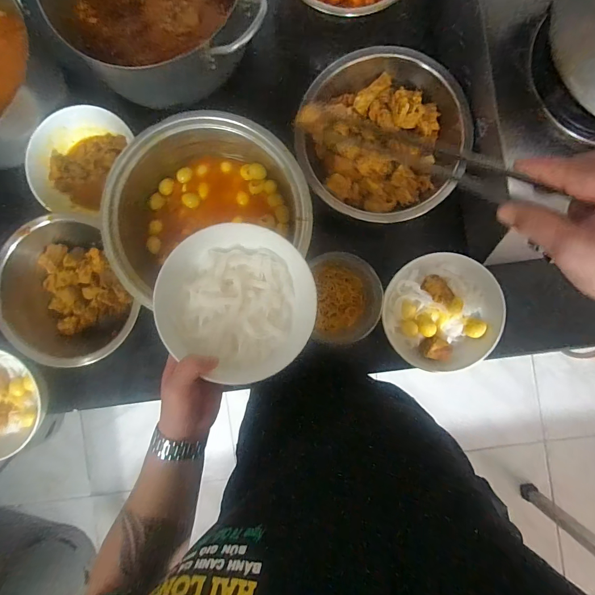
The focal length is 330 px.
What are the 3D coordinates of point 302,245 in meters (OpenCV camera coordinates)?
(0.004, -0.068, 0.433)

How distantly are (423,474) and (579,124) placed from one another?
477 millimetres

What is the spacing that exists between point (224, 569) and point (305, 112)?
0.369m

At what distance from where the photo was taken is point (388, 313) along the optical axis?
0.521 meters

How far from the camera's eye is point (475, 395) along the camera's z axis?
144.3cm

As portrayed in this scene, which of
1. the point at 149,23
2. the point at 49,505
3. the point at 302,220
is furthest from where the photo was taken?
the point at 49,505

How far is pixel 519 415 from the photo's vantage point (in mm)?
1407

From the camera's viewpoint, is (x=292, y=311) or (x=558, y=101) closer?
(x=292, y=311)

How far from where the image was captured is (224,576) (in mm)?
202

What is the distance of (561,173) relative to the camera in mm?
243

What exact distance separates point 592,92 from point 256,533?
534 millimetres

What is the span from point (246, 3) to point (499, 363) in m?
1.481

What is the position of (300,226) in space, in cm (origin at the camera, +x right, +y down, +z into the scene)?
(0.1, -9.3, 43.6)

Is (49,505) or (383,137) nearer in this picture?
(383,137)

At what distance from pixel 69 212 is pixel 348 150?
0.444 metres

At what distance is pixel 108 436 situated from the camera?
1.333 m

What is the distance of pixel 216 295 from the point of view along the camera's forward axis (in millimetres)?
379

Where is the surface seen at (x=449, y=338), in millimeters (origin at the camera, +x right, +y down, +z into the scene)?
(228, 62, 530)

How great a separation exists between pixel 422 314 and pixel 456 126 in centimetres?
27.6

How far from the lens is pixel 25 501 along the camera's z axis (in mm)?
1232

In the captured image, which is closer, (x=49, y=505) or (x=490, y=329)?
(x=490, y=329)

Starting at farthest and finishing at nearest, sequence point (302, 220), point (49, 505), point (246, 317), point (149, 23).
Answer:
1. point (49, 505)
2. point (149, 23)
3. point (302, 220)
4. point (246, 317)

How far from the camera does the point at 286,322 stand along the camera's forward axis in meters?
0.398
